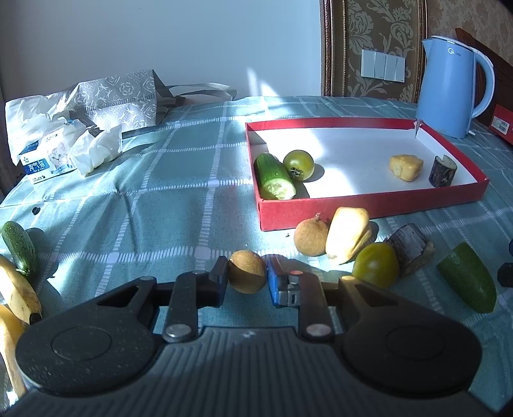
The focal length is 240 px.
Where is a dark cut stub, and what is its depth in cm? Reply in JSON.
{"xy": [442, 172], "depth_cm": 21.9}
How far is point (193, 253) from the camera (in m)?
0.188
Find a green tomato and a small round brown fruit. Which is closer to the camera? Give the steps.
Green tomato: pixel (299, 164), depth ≈ 24.1 cm
Small round brown fruit: pixel (247, 271), depth ≈ 13.4 cm
Comparison: 13.4 < 24.1
Closer: small round brown fruit
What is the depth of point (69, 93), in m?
0.369
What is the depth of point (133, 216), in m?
0.234
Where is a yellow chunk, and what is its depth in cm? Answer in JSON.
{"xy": [406, 167], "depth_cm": 24.0}
